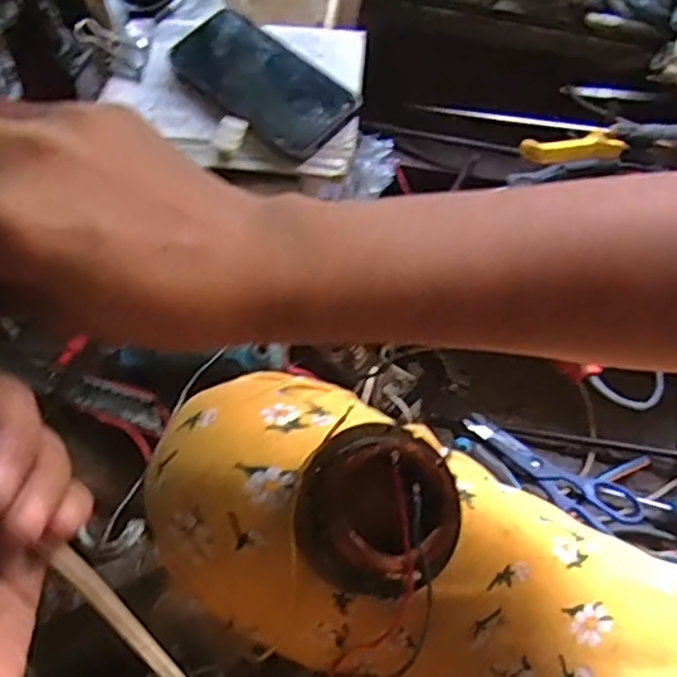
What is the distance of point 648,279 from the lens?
0.25m

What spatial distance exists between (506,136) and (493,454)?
0.36m

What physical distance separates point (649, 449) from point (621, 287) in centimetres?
58.7

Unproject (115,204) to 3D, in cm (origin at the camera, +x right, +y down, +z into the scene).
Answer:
(-6.7, -4.0, 21.1)

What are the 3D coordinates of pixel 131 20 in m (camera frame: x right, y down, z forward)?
(-0.186, -0.285, 0.627)

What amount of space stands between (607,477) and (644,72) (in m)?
0.44

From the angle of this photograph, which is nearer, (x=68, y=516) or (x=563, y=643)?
(x=68, y=516)

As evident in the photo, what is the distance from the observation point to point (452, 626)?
0.35m

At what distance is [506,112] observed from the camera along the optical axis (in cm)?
78.8

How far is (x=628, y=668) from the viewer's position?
360 millimetres

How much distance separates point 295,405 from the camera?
1.227ft

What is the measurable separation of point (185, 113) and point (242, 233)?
1.309ft

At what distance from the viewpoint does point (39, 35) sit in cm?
51.2

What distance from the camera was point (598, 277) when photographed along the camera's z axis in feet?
0.82

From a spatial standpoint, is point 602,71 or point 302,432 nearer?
point 302,432

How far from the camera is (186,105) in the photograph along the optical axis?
58.9 cm

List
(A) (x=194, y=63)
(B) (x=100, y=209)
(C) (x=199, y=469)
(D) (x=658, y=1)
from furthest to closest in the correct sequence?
1. (D) (x=658, y=1)
2. (A) (x=194, y=63)
3. (C) (x=199, y=469)
4. (B) (x=100, y=209)

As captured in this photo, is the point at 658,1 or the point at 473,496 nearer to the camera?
the point at 473,496

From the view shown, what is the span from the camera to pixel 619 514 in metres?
0.74

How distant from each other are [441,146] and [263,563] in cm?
63.0

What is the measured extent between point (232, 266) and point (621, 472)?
2.193 feet

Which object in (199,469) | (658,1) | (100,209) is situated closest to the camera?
(100,209)

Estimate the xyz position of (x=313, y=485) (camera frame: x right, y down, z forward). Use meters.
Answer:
(-0.011, 0.065, 0.309)
